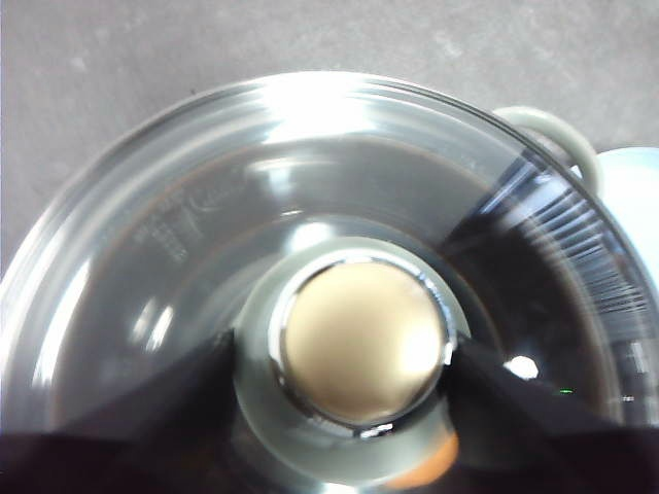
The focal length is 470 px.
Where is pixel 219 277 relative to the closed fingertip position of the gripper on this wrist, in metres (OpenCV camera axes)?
(-0.046, -0.015, 0.051)

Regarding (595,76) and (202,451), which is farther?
(595,76)

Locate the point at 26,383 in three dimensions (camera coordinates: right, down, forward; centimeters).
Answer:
(-10.2, 4.5, 15.3)

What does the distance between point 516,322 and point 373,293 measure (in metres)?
0.086

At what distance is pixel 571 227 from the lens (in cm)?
17.6

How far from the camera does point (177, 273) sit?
17.9 centimetres

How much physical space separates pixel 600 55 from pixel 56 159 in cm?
44.0

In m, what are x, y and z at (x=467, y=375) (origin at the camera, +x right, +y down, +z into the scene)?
(0.030, 0.030, 0.109)

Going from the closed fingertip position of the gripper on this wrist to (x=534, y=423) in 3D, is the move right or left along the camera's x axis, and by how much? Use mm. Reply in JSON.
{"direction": "right", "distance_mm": 35}

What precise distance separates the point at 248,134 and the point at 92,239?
2.61 inches

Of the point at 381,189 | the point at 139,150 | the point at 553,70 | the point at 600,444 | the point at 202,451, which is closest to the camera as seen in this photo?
the point at 600,444

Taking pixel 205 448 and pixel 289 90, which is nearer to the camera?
pixel 205 448

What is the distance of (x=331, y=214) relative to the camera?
0.193 metres

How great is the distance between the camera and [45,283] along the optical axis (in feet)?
0.525

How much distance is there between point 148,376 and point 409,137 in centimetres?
13.4

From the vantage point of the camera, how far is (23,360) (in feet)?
0.504

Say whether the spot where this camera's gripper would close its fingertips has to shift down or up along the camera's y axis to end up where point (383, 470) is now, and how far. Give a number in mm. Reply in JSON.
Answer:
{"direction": "down", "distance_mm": 28}

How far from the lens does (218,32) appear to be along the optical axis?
38.1 cm

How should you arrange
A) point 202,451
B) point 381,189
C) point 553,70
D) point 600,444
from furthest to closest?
point 553,70, point 381,189, point 202,451, point 600,444

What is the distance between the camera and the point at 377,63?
38.1 cm

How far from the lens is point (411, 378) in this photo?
0.113 meters

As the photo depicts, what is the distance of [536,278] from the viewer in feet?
0.583

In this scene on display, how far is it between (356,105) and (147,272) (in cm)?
10.1

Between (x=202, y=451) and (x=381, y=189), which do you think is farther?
(x=381, y=189)

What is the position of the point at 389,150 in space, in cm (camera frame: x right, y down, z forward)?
(2.1, -3.8, 18.4)

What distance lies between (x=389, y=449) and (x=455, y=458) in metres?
0.017

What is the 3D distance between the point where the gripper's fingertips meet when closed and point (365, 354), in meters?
0.020
